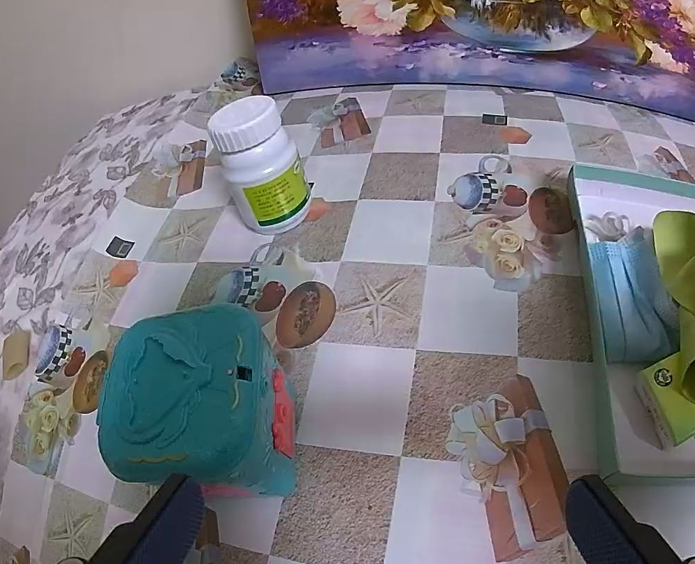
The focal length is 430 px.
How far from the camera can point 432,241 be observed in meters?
0.306

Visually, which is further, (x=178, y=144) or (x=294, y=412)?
(x=178, y=144)

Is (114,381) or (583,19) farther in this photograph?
(583,19)

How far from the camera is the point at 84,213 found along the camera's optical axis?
0.454 meters

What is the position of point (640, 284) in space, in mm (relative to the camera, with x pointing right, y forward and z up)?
(177, 218, 6)

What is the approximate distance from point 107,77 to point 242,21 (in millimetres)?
284

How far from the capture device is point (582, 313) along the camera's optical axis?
0.810 ft

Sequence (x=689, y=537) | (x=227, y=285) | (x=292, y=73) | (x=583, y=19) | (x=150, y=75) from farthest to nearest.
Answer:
1. (x=150, y=75)
2. (x=292, y=73)
3. (x=583, y=19)
4. (x=227, y=285)
5. (x=689, y=537)

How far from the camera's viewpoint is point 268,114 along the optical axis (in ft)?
0.893

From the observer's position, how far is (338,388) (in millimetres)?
248

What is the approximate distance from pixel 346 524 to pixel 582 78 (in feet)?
1.629

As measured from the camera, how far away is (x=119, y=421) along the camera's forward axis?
0.162 metres

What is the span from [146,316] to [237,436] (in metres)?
0.205

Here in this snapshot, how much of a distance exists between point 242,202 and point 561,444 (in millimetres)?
272

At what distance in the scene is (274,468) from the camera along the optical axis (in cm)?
18.5

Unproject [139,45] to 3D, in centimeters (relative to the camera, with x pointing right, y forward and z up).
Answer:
(-34.0, 56.5, 40.1)

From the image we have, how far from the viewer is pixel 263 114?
10.61 inches
